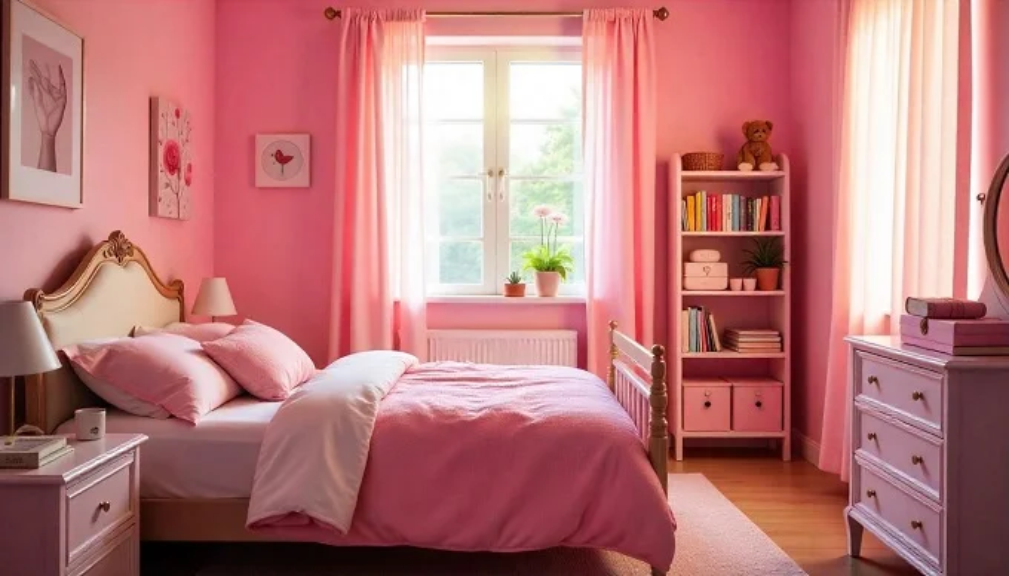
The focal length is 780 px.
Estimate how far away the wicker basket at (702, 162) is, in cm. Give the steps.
Endpoints: (681, 161), (723, 161)
Physical size ≈ 25.2 cm
Size in pixels = 723 − 681 = 42 px
Depth = focal length × physical size / size in pixels = 780 × 25.2 / 42 = 468.0 cm
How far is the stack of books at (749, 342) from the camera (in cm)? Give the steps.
Endpoints: (723, 339), (782, 341)
Physical size ≈ 34.7 cm
Size in pixels = √((782 − 723)² + (341 − 339)²) = 59 px
Depth = focal length × physical size / size in pixels = 780 × 34.7 / 59 = 458.7 cm
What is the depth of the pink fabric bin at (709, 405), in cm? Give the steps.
Endpoints: (706, 379), (706, 432)
Physical size ≈ 31.2 cm
Size in pixels = 432 − 379 = 53 px
Depth = focal length × physical size / size in pixels = 780 × 31.2 / 53 = 459.2 cm
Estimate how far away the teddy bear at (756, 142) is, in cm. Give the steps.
Endpoints: (756, 119), (756, 170)
Physical size ≈ 29.7 cm
Size in pixels = 170 − 119 = 51 px
Depth = focal length × physical size / size in pixels = 780 × 29.7 / 51 = 454.2 cm
